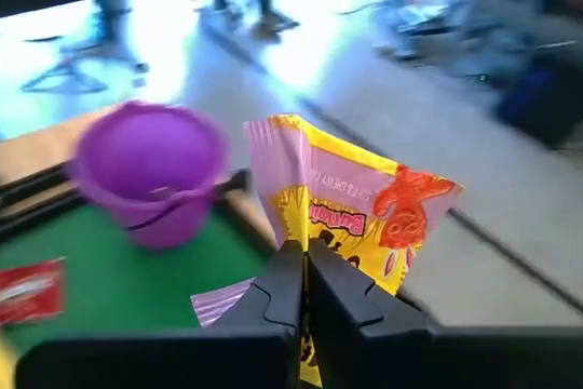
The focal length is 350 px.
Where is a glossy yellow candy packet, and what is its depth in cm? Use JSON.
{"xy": [354, 233], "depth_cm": 11.9}
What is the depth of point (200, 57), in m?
2.458
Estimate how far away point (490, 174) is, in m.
2.033
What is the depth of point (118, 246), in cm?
45.5
